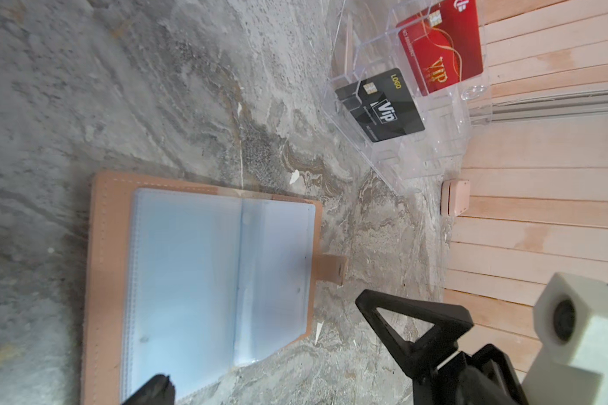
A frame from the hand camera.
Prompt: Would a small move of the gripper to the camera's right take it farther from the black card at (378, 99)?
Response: no

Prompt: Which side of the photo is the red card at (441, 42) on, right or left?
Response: right

